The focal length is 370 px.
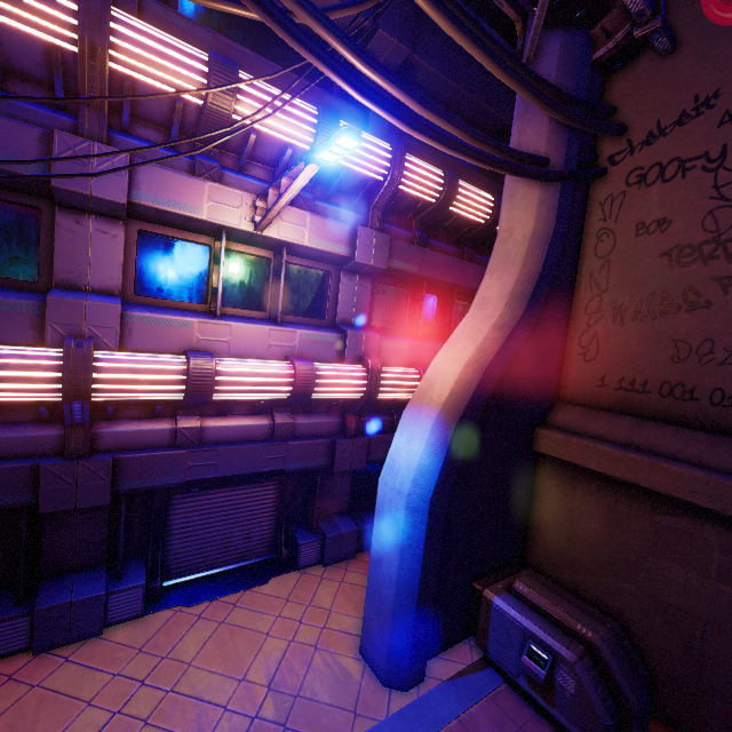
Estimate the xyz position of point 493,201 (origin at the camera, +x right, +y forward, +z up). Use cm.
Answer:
(332, 952, 427)

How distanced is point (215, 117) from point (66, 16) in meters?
1.90

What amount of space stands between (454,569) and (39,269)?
27.0ft

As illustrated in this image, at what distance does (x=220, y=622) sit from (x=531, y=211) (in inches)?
361

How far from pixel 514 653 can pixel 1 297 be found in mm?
9147

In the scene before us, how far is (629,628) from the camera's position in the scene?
19.8 ft

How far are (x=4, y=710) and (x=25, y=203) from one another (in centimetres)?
694

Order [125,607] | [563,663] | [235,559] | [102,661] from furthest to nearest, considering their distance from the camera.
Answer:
[235,559] → [125,607] → [102,661] → [563,663]

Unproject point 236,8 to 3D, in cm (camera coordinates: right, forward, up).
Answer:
(-144, 405, 395)

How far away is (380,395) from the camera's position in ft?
27.2

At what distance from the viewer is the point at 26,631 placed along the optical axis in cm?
560

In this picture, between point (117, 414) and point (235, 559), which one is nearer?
point (117, 414)

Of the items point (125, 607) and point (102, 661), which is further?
point (125, 607)

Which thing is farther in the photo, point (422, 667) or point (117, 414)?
point (117, 414)

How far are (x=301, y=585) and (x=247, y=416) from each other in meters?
3.76

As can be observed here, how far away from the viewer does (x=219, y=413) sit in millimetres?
7219

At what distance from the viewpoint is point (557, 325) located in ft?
23.7

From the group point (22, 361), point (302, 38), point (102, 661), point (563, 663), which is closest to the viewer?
point (302, 38)

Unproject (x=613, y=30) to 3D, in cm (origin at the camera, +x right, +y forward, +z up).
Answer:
(414, 612, 561)

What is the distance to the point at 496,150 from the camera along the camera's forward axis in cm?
555

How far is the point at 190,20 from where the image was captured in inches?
228

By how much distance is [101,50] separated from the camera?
190 inches

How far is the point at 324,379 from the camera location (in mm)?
7348
